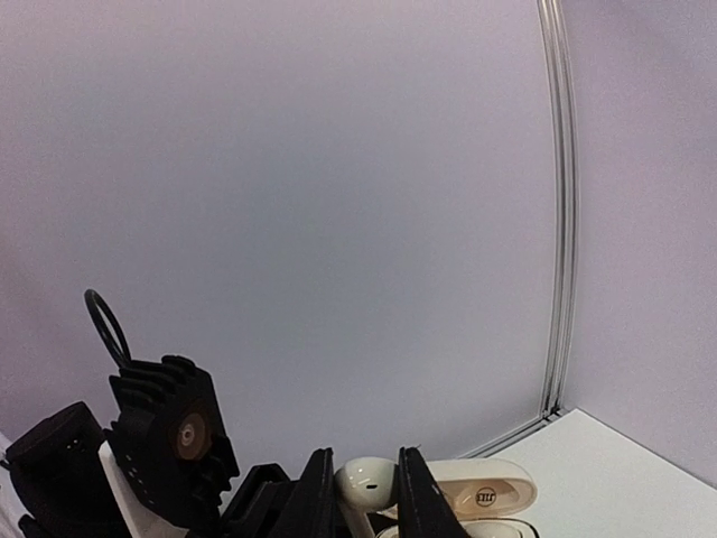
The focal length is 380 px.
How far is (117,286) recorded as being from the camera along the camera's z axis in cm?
37.6

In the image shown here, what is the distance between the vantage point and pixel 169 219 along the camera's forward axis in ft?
1.274

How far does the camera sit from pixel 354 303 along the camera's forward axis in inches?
19.57

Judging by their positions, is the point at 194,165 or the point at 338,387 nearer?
the point at 194,165

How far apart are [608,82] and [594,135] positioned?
0.095 meters

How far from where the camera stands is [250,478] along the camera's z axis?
155 mm

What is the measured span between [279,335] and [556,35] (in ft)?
2.193

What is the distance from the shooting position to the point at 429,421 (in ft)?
1.939

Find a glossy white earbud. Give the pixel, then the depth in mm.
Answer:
(366, 484), 87 mm

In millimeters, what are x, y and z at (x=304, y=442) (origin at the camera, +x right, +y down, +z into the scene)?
(-80, 249, 505)

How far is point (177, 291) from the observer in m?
0.407

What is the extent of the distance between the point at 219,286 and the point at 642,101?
650mm

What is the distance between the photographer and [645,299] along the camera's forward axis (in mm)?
492

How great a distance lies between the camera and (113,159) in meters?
0.349

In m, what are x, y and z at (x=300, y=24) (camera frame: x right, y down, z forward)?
(-0.072, -0.296, 0.396)

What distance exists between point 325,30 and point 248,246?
0.282 metres

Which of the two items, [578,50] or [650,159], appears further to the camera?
[578,50]

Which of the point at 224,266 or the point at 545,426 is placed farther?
the point at 545,426
